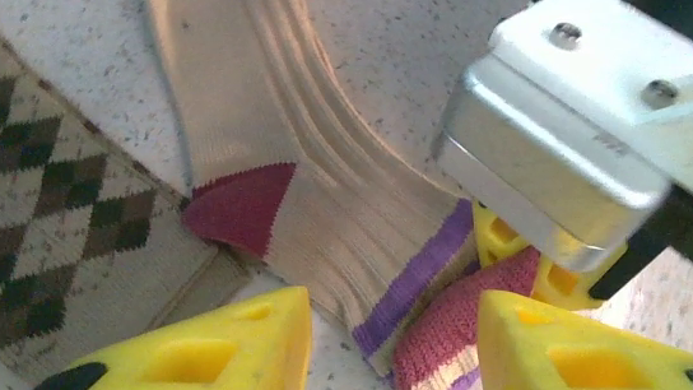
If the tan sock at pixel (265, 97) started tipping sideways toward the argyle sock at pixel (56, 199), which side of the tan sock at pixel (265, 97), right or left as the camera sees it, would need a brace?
left

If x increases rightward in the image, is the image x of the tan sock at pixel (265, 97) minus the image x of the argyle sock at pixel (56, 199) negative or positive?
positive

